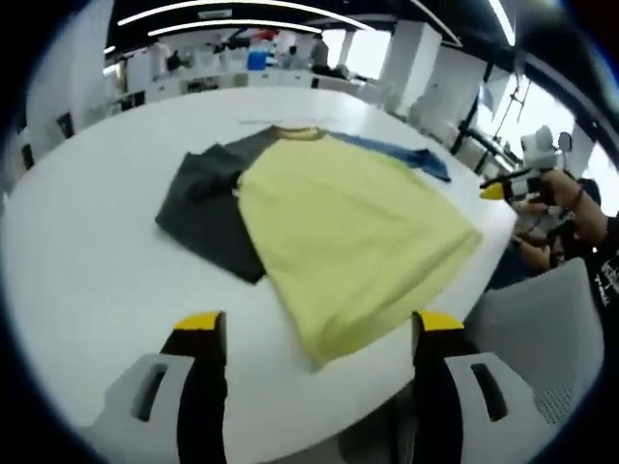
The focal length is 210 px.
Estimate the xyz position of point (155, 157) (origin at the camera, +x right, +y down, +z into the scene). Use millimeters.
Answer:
(-317, -139, 293)

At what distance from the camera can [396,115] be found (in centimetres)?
324.3

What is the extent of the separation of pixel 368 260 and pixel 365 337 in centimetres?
8.5

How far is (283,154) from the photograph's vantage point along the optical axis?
0.345 m

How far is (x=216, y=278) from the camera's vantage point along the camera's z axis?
0.172 meters

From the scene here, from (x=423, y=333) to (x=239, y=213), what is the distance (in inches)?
8.48

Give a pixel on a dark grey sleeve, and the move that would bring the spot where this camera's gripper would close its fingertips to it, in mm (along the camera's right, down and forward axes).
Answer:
[208,208], offset (-127, -74, 97)

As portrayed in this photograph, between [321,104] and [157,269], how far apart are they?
30.74 inches

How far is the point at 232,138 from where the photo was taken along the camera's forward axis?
1.228 ft

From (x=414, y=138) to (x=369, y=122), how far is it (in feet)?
0.586

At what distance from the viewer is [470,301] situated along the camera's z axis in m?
0.200

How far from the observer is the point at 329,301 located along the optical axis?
0.572 ft

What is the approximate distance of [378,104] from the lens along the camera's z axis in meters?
2.291

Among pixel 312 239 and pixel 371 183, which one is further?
pixel 371 183

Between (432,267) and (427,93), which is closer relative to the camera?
(432,267)

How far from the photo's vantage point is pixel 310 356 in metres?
0.141

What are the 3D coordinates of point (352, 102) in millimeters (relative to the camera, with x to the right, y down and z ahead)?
(176, -616, 872)

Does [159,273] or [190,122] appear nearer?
[159,273]
